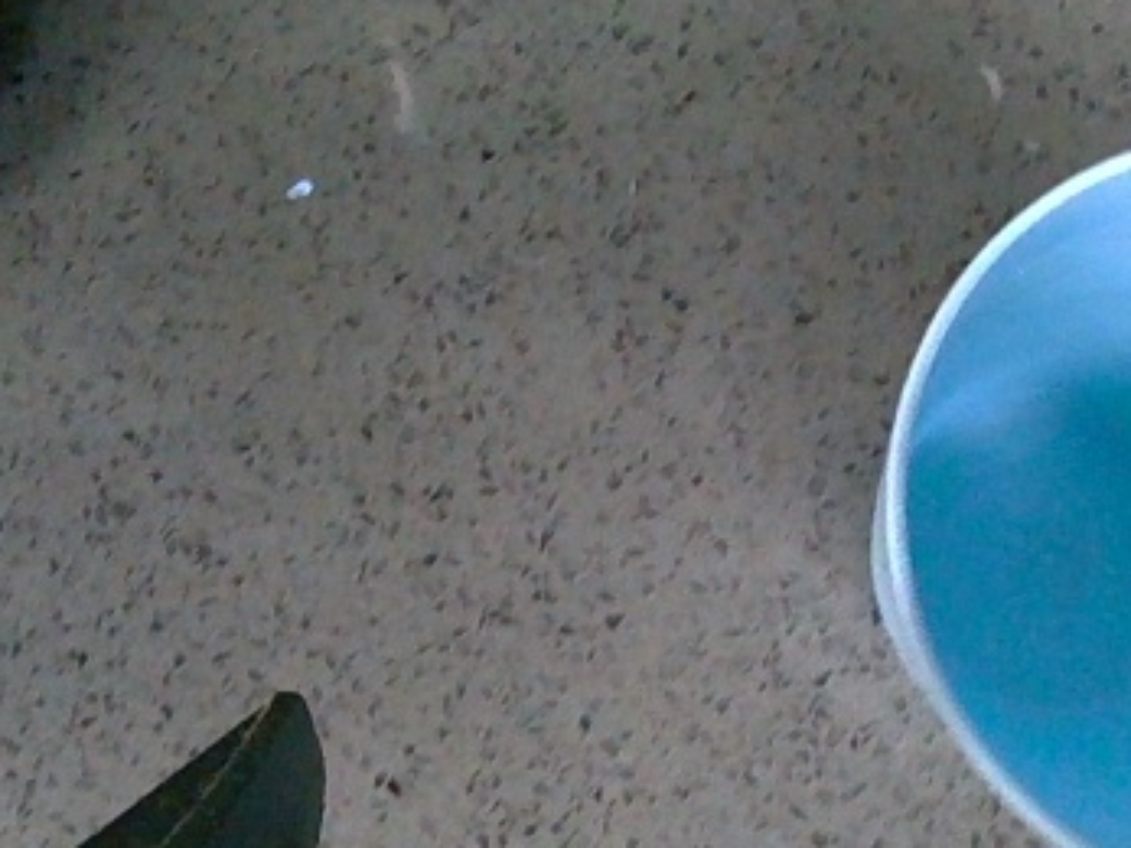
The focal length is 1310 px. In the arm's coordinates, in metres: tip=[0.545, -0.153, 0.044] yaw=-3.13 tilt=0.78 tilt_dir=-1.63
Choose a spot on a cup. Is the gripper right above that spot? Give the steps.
Cup: at (1116, 552)
Going straight down, the gripper lands at: (712, 780)
Error right in the picture ~ 0.061 m
Error up in the picture ~ 0.035 m
Picture right, in the arm's axes = (cos(yaw), sin(yaw)) = (cos(-3.13), sin(-3.13)) = (-1.000, -0.012)
Picture up, in the arm's axes = (-sin(yaw), cos(yaw)) = (0.012, -1.000)
Move = error right * picture right + error up * picture up = 0.061 * (-1.000, -0.012) + 0.035 * (0.012, -1.000) = (-0.061, -0.036) m
Goal = tip + move = (0.545, -0.153) + (-0.061, -0.036) = (0.484, -0.189) m
Distance to move = sqrt((-0.061)**2 + (-0.036)**2) = 0.071 m
Lined up (within 0.02 m)? 0.071 >= 0.02, so no
